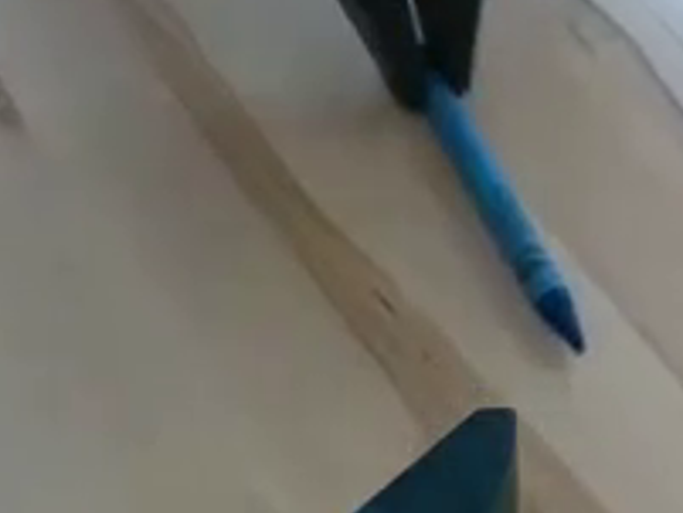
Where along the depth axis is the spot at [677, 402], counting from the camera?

23.6 centimeters

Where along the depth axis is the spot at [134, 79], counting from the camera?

27.8 centimeters

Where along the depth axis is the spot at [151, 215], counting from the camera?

25.7 centimeters

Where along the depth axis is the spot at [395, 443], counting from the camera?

22.9 centimeters

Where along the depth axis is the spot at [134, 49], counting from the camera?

28.3 centimeters

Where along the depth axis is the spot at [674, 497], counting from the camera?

22.4 centimeters

